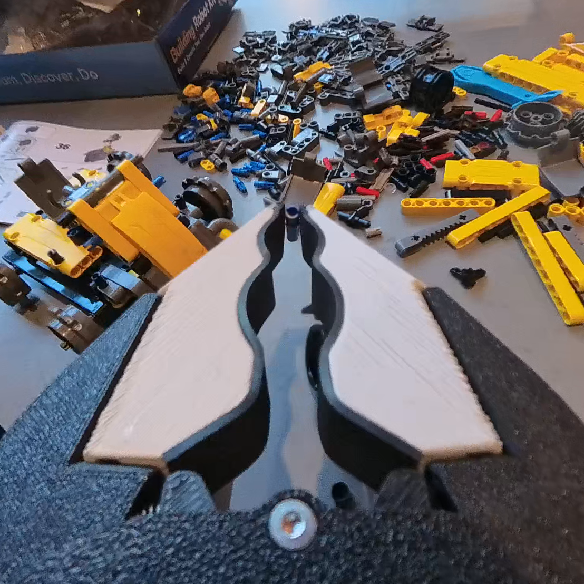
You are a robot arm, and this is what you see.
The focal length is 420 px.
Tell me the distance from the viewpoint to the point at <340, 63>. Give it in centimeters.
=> 37.8 centimeters, roughly.
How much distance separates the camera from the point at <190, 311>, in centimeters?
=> 9.1 centimeters, roughly.
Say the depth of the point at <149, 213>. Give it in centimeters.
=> About 21.5 centimeters from the camera.
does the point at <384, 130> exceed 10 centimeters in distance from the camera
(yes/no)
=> yes
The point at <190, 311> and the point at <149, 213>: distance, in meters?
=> Straight line: 0.141 meters.
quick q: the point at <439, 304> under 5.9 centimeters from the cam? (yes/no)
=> no
